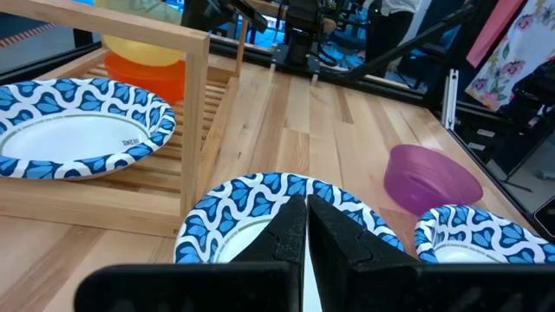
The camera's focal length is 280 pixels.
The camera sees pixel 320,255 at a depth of 8.4 centimetres.
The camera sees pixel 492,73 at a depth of 333.3 centimetres.
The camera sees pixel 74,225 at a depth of 23.2 centimetres.
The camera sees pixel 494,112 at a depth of 78.8 centimetres.
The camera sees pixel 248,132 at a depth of 42.9 centimetres.
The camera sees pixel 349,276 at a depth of 6.0 centimetres.
